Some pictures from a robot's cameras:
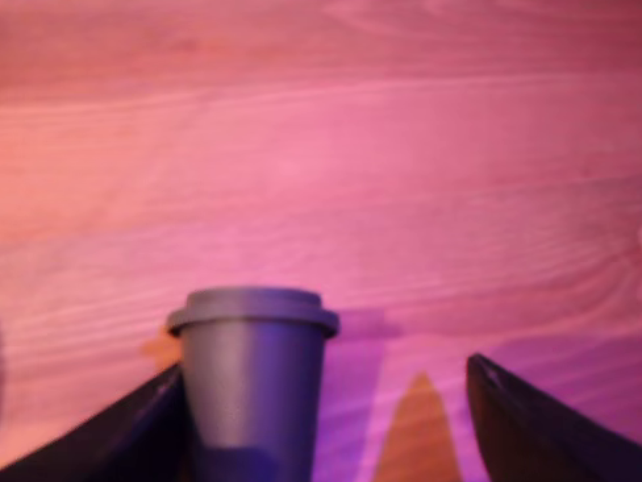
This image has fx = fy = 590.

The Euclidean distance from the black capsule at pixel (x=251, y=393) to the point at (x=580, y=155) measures 14.3 cm.
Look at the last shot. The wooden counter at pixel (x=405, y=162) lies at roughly 18.5 cm from the camera.
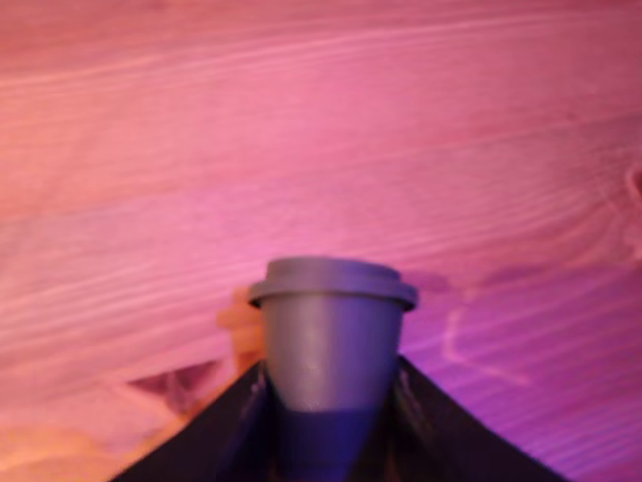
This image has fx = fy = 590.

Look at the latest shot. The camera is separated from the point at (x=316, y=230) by 15.8 cm.
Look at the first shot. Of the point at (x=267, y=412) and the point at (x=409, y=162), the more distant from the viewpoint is the point at (x=409, y=162).
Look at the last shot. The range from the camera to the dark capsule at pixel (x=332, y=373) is 11.0 cm.
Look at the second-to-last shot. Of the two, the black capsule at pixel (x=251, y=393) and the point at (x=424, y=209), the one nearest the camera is the black capsule at pixel (x=251, y=393).
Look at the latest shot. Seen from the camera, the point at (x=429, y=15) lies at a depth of 20.3 cm.
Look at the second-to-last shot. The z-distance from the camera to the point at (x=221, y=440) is 11.0 cm.
